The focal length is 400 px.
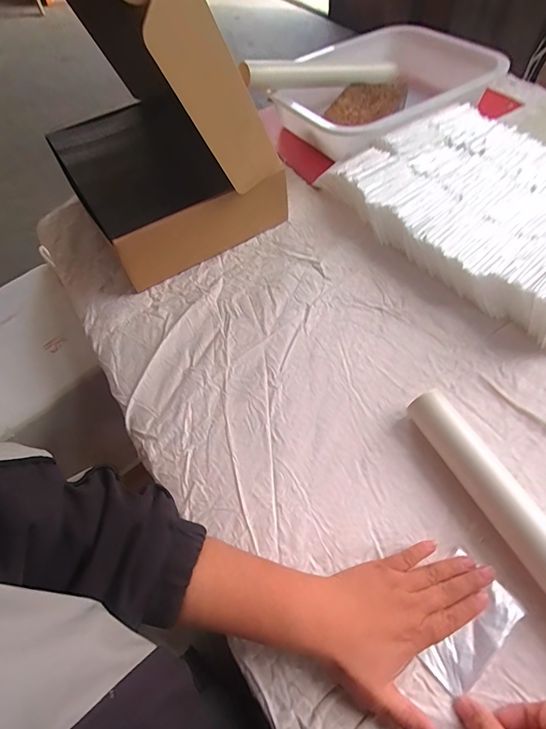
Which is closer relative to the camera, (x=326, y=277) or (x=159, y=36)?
(x=159, y=36)

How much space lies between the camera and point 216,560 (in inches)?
11.79

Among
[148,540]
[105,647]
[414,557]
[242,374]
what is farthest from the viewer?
[242,374]

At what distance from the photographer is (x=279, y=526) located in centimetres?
38.3

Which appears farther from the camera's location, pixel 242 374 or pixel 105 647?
pixel 242 374

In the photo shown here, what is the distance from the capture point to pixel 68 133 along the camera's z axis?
64.8cm

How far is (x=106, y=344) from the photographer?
527 mm

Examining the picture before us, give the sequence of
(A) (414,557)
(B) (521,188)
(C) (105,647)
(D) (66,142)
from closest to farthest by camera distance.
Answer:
(C) (105,647) < (A) (414,557) < (B) (521,188) < (D) (66,142)

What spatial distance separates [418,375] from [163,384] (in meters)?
0.299

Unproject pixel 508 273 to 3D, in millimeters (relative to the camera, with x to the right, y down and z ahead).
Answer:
(270, -104, 459)

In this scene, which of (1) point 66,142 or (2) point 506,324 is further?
(1) point 66,142

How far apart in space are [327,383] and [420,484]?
0.143 meters

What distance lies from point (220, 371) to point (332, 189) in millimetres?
353

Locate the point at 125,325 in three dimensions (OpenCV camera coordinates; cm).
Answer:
(-19.8, -5.2, 53.6)

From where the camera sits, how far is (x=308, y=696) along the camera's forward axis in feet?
1.024

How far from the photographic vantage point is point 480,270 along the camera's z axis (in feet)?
1.547

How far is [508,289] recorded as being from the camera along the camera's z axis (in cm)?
45.7

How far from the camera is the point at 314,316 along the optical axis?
514 mm

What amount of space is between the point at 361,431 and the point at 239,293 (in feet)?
0.816

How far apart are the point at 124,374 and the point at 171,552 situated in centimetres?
27.4

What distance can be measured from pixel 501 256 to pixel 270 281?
0.936 ft

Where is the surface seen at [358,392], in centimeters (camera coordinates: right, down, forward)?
(9.7, 3.1, 45.4)

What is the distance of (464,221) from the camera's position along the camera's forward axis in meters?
0.514
